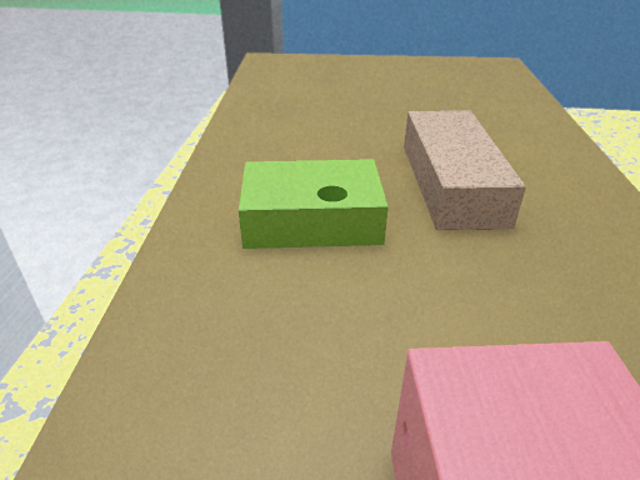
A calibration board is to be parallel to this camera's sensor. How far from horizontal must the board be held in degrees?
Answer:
Approximately 53 degrees.
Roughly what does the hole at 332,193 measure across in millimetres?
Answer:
Approximately 17 mm.
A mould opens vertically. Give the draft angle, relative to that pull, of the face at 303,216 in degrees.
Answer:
Approximately 0 degrees.
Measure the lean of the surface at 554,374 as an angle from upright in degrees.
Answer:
Approximately 90 degrees.
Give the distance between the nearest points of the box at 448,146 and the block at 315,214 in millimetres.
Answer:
Approximately 32 mm.
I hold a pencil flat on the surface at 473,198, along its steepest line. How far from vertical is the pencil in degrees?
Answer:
Approximately 0 degrees.
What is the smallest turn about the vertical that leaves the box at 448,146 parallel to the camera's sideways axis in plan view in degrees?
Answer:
Approximately 88 degrees.
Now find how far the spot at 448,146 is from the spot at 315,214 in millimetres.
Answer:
Approximately 104 mm.
